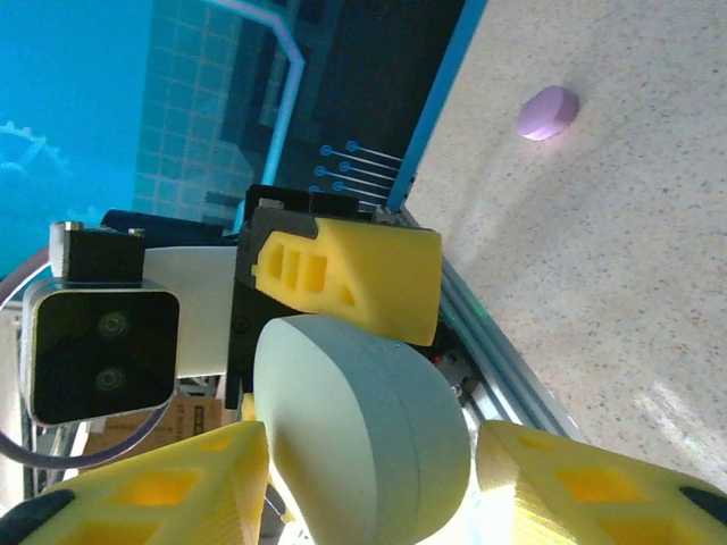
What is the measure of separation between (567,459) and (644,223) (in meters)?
0.336

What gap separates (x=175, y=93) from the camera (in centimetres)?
63.5

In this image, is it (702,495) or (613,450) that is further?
(613,450)

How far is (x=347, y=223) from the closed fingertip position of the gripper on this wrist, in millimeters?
51

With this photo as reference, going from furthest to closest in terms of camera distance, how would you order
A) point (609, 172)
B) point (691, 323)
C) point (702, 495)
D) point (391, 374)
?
1. point (609, 172)
2. point (691, 323)
3. point (391, 374)
4. point (702, 495)

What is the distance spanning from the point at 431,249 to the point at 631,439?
0.308m

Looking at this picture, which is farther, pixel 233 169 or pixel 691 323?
pixel 233 169

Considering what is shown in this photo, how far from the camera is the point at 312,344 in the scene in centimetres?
8.7

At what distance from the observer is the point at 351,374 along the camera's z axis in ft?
0.262

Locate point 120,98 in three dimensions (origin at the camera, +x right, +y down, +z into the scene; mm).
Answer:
(-344, -252, 621)

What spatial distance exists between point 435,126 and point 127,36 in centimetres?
44.0

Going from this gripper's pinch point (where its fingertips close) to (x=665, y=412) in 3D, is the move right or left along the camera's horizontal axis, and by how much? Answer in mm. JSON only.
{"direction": "right", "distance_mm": 208}

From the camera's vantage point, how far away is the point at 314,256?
0.371ft

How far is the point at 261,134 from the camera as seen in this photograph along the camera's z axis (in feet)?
2.286

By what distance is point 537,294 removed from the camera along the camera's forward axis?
433 millimetres

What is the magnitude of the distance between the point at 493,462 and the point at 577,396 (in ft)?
1.113

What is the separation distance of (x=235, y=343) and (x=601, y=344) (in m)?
0.314

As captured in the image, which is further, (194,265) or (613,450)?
(613,450)

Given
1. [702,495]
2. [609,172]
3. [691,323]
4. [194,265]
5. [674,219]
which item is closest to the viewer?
[702,495]

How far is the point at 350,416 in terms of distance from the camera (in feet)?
0.254

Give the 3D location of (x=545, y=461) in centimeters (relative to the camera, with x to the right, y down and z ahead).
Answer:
(2.9, 2.9, 7.0)

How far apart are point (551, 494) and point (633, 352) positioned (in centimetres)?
32.8

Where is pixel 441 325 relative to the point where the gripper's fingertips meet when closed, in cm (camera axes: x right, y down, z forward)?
(9.3, 2.5, 46.2)

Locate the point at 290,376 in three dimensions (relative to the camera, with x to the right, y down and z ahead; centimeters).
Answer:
(-1.6, 2.1, 9.5)

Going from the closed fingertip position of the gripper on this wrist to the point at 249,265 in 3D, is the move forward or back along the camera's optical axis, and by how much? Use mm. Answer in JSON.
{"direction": "forward", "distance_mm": 48}

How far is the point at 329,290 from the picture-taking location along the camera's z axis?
109 mm

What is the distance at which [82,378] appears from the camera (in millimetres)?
132
